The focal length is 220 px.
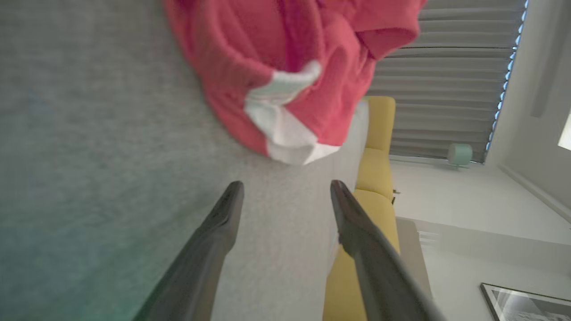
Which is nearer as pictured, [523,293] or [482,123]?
[523,293]

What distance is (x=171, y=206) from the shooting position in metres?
0.081

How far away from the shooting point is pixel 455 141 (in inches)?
126.20

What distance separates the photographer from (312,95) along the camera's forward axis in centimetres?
10.3

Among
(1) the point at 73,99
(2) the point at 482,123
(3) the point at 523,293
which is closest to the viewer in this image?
(1) the point at 73,99

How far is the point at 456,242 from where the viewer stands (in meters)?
1.811

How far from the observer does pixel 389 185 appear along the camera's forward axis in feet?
6.216

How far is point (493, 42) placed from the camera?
103.59 inches

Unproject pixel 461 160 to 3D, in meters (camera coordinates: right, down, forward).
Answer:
(2.267, -0.130, 2.747)

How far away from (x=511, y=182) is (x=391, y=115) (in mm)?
1687

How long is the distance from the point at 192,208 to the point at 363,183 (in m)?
1.871

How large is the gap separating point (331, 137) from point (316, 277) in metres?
0.231

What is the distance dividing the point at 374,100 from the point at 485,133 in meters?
1.848

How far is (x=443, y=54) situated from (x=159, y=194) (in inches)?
153.26

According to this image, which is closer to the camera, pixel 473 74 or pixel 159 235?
pixel 159 235

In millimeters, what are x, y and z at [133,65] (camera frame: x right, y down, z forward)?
(-44, -31, 62)

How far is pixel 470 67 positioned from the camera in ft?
9.238

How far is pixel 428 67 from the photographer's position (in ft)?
9.796

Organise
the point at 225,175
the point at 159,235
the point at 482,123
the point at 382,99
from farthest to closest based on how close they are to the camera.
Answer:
the point at 482,123
the point at 382,99
the point at 225,175
the point at 159,235

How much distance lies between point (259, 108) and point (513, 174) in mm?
3968

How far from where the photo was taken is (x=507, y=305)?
134.5 centimetres

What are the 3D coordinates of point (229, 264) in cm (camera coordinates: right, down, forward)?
(-3.0, 5.0, 11.5)

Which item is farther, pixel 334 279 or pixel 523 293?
pixel 523 293
